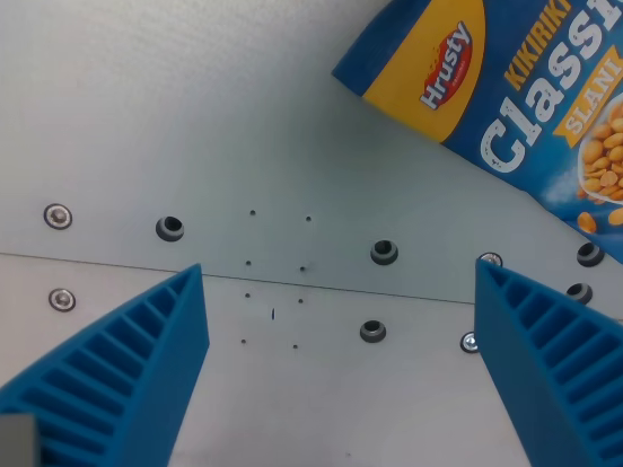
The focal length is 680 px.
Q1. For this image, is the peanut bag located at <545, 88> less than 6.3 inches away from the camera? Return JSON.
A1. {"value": false}

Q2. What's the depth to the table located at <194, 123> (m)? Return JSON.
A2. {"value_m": 0.426}

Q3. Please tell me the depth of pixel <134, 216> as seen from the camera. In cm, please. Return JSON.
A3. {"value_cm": 45.3}

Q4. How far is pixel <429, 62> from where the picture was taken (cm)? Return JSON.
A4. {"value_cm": 37.9}

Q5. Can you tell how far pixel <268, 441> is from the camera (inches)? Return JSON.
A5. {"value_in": 21.1}

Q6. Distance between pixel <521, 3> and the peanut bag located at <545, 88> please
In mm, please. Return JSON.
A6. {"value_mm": 51}

